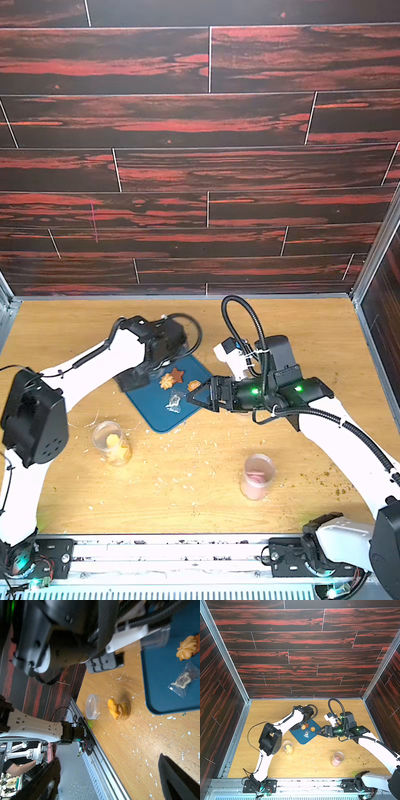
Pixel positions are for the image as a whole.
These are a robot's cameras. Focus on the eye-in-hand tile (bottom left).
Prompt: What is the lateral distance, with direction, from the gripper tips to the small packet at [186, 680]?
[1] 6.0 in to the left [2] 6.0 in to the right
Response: [2] 6.0 in to the right

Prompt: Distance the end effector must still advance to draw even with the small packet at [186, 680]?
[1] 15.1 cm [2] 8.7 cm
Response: [1] 15.1 cm

